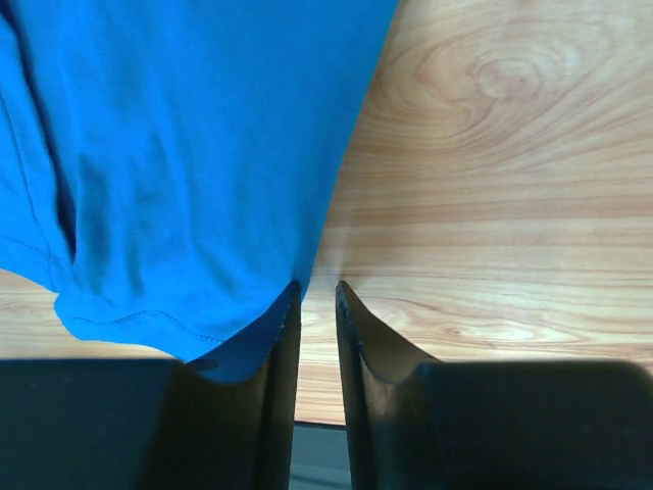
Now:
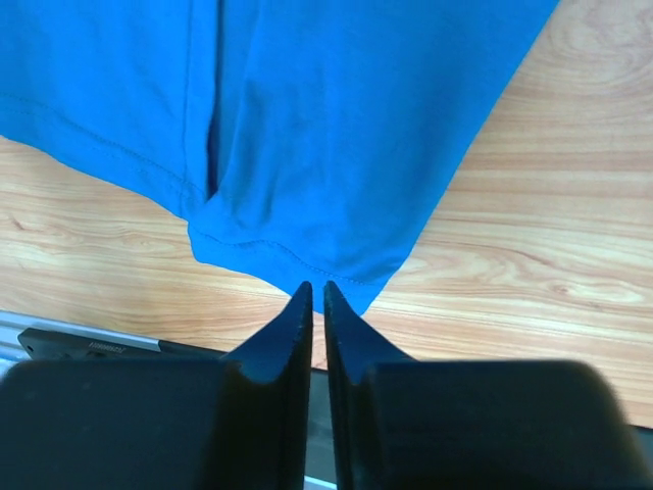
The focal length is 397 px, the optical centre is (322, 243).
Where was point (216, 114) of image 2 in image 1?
[63, 188]
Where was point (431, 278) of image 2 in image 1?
[326, 329]
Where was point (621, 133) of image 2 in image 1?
[478, 184]
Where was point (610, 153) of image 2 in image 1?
[471, 204]
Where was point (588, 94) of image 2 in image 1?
[437, 148]
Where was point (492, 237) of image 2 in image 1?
[376, 288]
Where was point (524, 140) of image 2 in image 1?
[385, 195]
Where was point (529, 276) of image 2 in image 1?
[420, 321]
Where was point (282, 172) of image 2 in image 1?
[146, 242]
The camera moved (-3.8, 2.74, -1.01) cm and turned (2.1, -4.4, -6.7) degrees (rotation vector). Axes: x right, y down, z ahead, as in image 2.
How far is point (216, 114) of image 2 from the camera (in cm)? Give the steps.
In image 1: (63, 188)
Lens distortion: small
Without the rotation = (63, 188) rotated by (-2.1, 4.4, 6.7) degrees = (112, 178)
Shift in x = 112 - 216 = -104 px
Pixels from centre = 112 - 322 = -210 px
Depth = (focal length × move right - pixels from centre × move ahead) / shift = (397 × (-3.8) - (-210) × (-1.01)) / (-104) = (-1508.6 - 212.1) / (-104) = -1720.7 / (-104) = 16.5 cm
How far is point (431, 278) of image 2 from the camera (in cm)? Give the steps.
In image 1: (326, 329)
Lens distortion: small
Without the rotation = (326, 329) rotated by (-2.1, 4.4, 6.7) degrees = (346, 346)
Shift in x = 346 - 431 = -85 px
Pixels from centre = 346 - 322 = 24 px
Depth = (focal length × move right - pixels from centre × move ahead) / shift = (397 × (-3.8) - 24 × (-1.01)) / (-85) = (-1508.6 - (-24.24)) / (-85) = -1484.36 / (-85) = 17.5 cm
